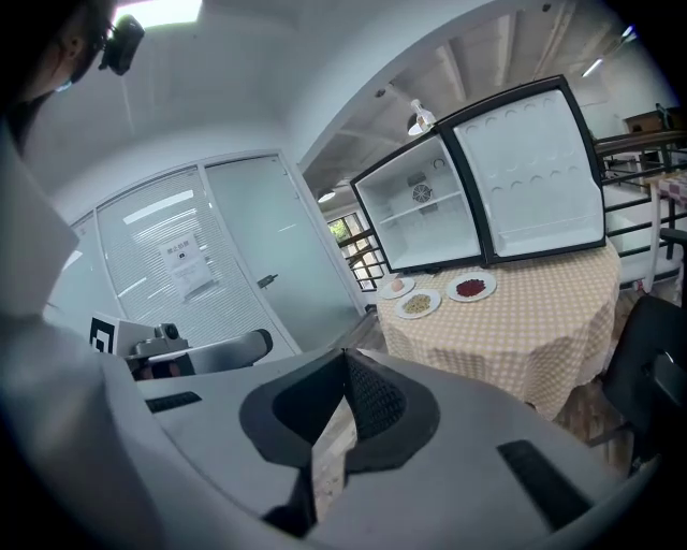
Could you figure out which of the spot at pixel (323,286) and the plates at (420,303) is farther away?
spot at pixel (323,286)
Work out how far the spot at pixel (295,288) is from the camera's viewpoint. I need it in cm. Round it.
169
Which lies at the greater depth: the spot at pixel (298,264) or the spot at pixel (207,331)?
spot at pixel (298,264)
Tell me the distance from the viewpoint to the spot at pixel (317,219). I need it in cm. Round it.
192
distance camera the spot at pixel (264,160)
I need it in cm. Round it.
159
What's the z-distance of the spot at pixel (323,228) from the camera in cm? Round it.
196
Give an estimate of the distance between the spot at pixel (264,160) and the plates at (420,303). I need it in cm. Round it.
215
